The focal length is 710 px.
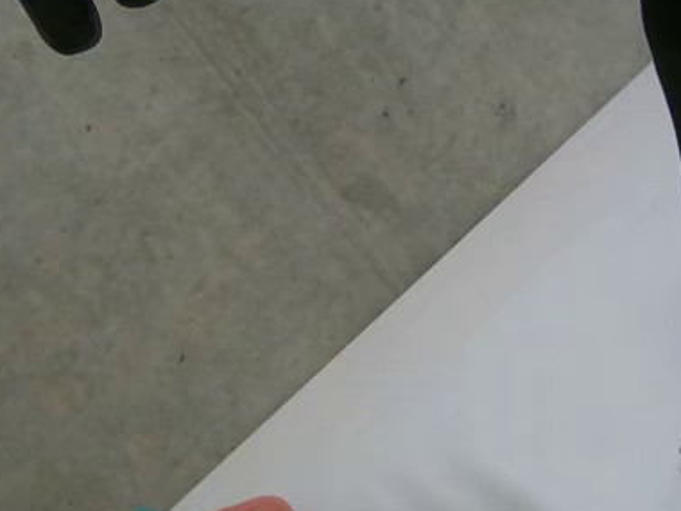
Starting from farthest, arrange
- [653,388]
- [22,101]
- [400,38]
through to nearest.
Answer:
[400,38] > [22,101] > [653,388]

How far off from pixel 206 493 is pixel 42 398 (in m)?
0.17

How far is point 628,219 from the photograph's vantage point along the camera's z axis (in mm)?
516

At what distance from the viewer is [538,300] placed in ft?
1.67

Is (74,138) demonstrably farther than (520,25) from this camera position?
No

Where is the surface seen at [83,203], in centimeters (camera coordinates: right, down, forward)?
(-23.2, -4.8, 63.5)

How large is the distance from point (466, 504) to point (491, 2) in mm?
551

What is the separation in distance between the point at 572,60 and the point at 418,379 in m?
0.44

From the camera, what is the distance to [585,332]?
17.13 inches

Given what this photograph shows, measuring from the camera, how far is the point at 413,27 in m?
0.72

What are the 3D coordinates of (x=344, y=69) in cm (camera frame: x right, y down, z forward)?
(0.5, -18.8, 69.9)

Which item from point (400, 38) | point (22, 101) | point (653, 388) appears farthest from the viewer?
point (400, 38)

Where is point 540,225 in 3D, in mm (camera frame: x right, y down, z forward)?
(178, -28, 623)

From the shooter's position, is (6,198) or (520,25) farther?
(520,25)

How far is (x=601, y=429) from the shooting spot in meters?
0.36

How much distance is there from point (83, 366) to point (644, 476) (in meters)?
0.49

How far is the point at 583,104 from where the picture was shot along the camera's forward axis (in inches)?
30.78

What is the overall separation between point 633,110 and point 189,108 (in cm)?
44.5

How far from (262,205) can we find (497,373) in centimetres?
30.9

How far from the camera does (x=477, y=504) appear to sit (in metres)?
0.38

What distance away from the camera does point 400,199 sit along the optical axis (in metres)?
0.72

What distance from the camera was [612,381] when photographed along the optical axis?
1.253ft
